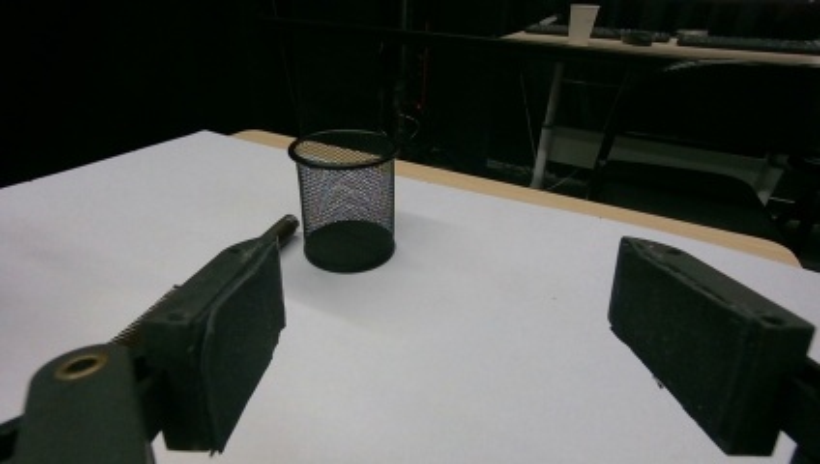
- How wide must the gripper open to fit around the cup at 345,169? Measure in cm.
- Approx. 7.4 cm
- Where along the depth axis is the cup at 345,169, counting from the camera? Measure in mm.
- Approx. 306 mm
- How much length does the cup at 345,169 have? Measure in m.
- Approx. 0.125 m
